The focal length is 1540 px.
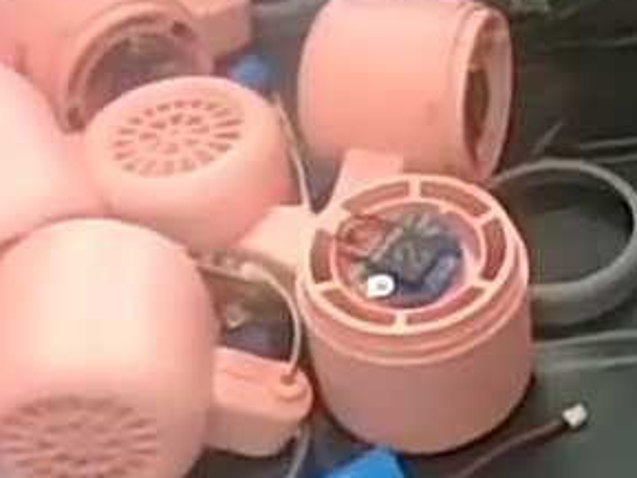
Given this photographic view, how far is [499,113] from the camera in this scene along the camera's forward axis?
0.473m

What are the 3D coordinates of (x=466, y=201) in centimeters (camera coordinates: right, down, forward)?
(3.8, -1.0, 39.8)

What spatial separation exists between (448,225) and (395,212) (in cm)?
1.5

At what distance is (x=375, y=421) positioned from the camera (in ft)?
1.350

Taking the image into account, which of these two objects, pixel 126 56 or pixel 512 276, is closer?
pixel 512 276

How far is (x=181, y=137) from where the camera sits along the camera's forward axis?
0.440 metres

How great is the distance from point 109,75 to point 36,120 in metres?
0.067

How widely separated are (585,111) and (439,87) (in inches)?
2.67

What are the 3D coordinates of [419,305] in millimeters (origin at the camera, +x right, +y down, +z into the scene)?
(25, 16, 384)

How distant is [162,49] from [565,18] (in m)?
0.139

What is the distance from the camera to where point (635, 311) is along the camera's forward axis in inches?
16.92

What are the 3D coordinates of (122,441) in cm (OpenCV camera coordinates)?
(-4.7, 4.9, 38.0)

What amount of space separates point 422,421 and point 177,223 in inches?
3.36

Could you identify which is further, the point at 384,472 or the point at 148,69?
the point at 148,69

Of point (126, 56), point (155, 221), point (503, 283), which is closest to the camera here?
point (503, 283)

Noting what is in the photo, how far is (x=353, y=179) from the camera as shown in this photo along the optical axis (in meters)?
0.457

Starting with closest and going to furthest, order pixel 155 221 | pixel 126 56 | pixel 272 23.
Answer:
pixel 155 221 < pixel 126 56 < pixel 272 23

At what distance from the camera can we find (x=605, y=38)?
516 millimetres

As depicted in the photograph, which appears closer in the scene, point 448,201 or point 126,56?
point 448,201

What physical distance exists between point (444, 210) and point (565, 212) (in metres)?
0.078

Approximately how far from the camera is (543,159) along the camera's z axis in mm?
479

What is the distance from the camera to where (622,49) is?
1.667 feet

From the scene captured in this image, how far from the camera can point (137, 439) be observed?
37.9 cm
